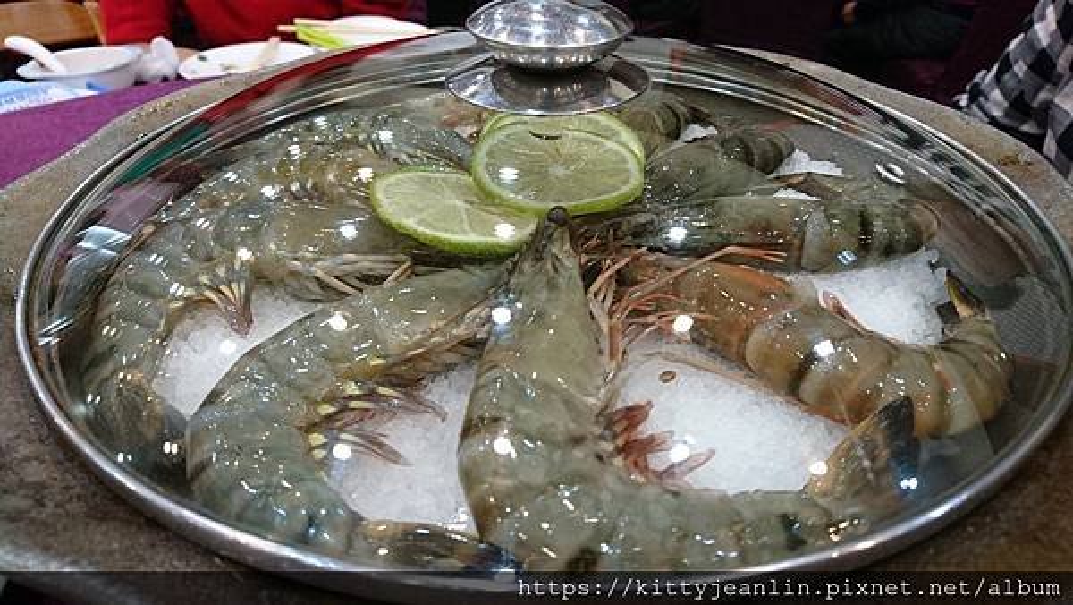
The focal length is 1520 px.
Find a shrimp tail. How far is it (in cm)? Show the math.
Position in the image: (431, 546)
Endpoints: (360, 534), (515, 562)
Apparent size = √((515 - 360)² + (562 - 534)²) = 158 px
Actual size ≈ 4.0 cm
Depth = focal length × actual size / apparent size = 1520 × 4.0 / 158 = 38.5 cm
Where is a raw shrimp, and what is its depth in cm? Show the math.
Position in the image: (583, 471)
Endpoints: (473, 392), (848, 536)
Apparent size = √((848 - 473)² + (536 - 392)²) = 402 px
Actual size ≈ 10.5 cm
Depth = focal length × actual size / apparent size = 1520 × 10.5 / 402 = 39.7 cm
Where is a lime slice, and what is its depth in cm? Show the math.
Position in the image: (557, 170)
Endpoints: (473, 161), (642, 179)
Apparent size = √((642 - 473)² + (179 - 161)²) = 170 px
Actual size ≈ 5.3 cm
Depth = focal length × actual size / apparent size = 1520 × 5.3 / 170 = 47.4 cm
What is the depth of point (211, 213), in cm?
49.5
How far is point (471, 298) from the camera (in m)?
0.458
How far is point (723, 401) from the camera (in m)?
0.435
